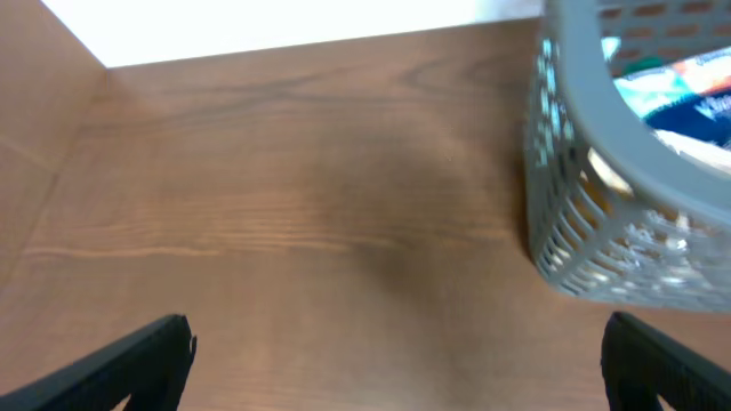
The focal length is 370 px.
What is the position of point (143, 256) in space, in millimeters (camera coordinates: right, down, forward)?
(-283, 64, 464)

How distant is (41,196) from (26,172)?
3.8 centimetres

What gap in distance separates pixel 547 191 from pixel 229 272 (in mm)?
350

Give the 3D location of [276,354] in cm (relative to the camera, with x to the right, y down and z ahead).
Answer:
(-9.5, 15.6, 38.7)

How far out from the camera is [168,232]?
474 millimetres

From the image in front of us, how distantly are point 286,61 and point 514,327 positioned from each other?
49.5 cm

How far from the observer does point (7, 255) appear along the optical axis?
49.3 cm

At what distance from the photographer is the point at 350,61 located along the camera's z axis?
1.852ft

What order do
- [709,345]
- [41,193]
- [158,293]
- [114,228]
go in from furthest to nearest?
1. [41,193]
2. [114,228]
3. [158,293]
4. [709,345]

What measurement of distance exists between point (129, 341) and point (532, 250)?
0.362m

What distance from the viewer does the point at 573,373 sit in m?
0.339

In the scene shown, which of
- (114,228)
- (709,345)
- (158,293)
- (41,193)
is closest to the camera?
(709,345)

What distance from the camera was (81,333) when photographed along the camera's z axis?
0.429 meters

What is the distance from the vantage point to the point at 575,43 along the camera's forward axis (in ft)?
0.496

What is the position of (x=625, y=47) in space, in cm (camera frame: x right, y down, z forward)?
(27.7, -17.1, 39.5)

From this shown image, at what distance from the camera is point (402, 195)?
44.8 centimetres

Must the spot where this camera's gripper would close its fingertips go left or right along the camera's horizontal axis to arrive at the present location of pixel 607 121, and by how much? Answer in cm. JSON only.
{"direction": "right", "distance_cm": 8.9}

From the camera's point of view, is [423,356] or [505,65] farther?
[505,65]

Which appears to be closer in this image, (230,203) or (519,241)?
(519,241)

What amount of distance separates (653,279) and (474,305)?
0.171 metres

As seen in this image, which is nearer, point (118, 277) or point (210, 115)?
point (118, 277)

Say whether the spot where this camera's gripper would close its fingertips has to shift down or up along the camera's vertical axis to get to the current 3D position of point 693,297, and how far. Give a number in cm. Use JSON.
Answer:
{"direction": "down", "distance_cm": 3.3}

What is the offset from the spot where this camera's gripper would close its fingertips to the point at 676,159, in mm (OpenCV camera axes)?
(106, -49, 29)

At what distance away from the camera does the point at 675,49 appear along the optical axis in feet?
1.289

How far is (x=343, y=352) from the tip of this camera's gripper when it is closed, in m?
0.307

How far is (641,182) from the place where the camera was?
124 millimetres

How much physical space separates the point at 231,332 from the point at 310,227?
145mm
